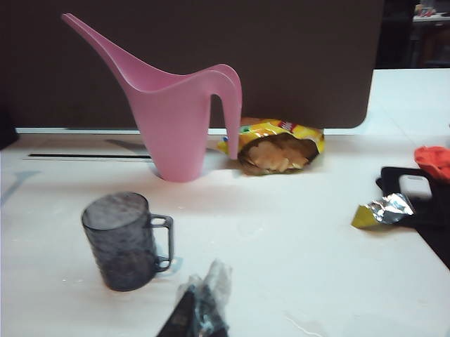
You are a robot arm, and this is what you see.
How far must you still advance to be level with the foil wrapper at (382,211)? Reply in plain English.
Answer:
12.3 in ahead.
left or right of the gripper, the foil wrapper at (382,211)? Reply in plain English.
Answer:
Right!
